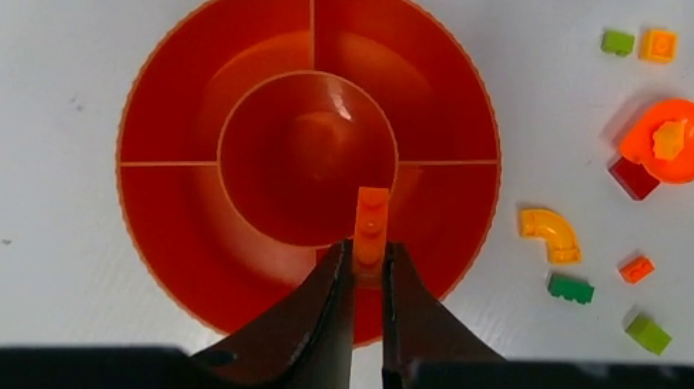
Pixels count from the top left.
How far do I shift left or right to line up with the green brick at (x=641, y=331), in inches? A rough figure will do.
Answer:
Right by 6 inches.
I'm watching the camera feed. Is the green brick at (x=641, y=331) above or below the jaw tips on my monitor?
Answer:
Below.
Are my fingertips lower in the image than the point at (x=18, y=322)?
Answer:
No.
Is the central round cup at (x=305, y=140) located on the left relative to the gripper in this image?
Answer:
Yes.
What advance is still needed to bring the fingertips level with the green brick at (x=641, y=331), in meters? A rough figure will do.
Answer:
0.06 meters.
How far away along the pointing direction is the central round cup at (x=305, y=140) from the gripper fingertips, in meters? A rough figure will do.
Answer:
0.11 meters.
